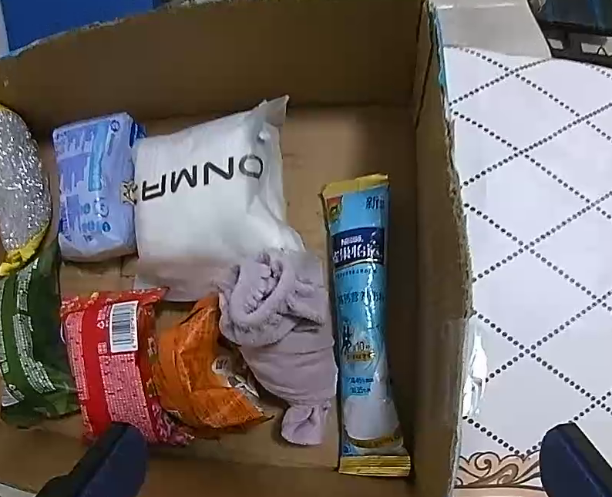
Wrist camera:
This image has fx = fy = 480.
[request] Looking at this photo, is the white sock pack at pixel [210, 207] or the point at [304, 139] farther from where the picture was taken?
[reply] the point at [304, 139]
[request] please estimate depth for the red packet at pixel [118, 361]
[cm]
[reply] around 25.2 cm
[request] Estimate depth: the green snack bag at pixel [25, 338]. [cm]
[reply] around 25.6 cm
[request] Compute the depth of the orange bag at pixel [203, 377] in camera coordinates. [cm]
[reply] around 24.1 cm
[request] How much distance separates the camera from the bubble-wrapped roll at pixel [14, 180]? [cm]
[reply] around 29.3 cm
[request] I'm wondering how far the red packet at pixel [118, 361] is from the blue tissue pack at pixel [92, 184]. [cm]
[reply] around 11.3 cm
